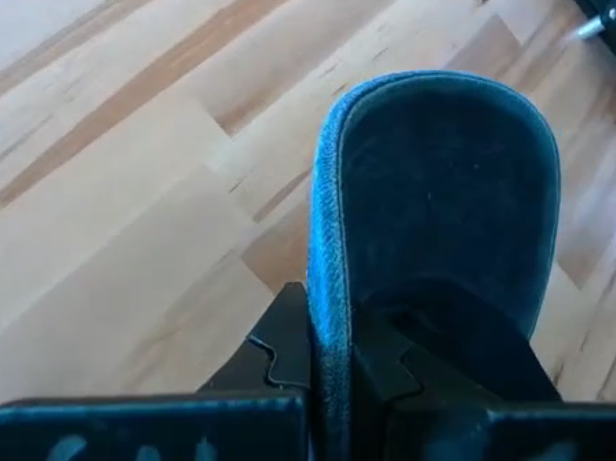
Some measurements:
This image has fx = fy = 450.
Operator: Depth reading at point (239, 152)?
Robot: 25.6 centimeters
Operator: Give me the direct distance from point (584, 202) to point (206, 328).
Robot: 31.3 centimeters
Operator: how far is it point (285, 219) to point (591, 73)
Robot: 31.7 centimeters
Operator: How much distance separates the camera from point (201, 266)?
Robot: 23.8 centimeters
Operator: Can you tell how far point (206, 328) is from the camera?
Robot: 23.3 centimeters
